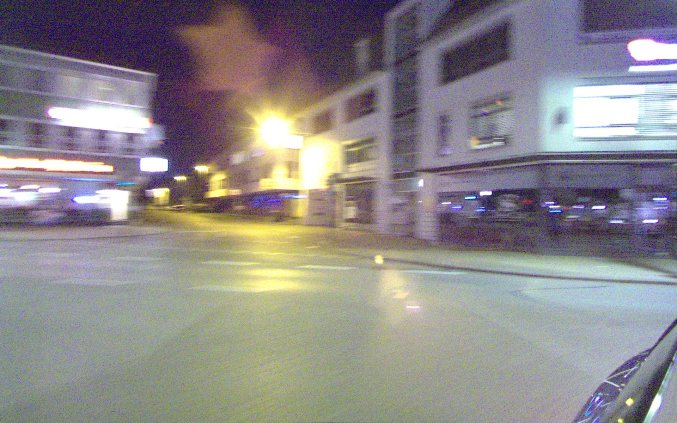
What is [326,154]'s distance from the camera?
28.5m

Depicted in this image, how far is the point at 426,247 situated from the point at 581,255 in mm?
5541

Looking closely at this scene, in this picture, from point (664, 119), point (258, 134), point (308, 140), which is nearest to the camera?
point (664, 119)

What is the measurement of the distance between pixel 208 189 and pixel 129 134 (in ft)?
167

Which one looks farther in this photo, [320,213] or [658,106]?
[320,213]

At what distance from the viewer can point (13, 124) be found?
809 inches

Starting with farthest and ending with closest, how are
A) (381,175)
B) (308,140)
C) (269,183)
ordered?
(269,183) > (308,140) > (381,175)

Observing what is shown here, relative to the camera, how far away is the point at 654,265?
1099 cm

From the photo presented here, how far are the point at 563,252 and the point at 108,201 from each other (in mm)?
27439

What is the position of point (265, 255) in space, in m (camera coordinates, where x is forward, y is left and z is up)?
(12.41, 2.42, -1.62)

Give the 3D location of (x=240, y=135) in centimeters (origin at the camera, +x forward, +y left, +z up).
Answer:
(5964, 1593, 1174)

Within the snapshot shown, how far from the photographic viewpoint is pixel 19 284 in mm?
6781

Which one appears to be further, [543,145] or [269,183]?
[269,183]

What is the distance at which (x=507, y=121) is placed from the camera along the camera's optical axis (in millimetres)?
14925

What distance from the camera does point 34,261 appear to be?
389 inches

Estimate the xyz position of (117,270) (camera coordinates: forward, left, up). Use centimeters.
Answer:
(875, 540, -152)

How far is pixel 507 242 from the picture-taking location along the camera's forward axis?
17670 mm

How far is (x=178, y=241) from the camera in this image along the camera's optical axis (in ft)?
53.6

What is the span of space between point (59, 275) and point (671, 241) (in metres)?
18.9

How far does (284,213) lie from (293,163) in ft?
17.9

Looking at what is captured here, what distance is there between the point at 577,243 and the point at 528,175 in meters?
3.04

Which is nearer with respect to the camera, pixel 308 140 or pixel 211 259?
pixel 211 259

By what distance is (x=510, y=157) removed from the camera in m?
13.3
